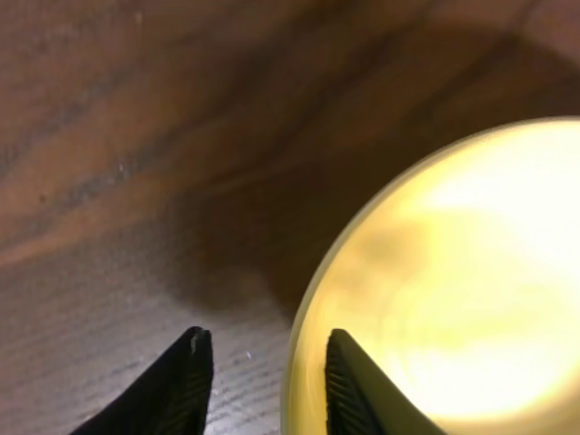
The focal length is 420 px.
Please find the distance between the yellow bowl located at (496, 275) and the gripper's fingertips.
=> It measures 2.9 inches.
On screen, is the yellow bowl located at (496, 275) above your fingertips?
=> Yes.
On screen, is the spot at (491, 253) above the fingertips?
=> Yes.
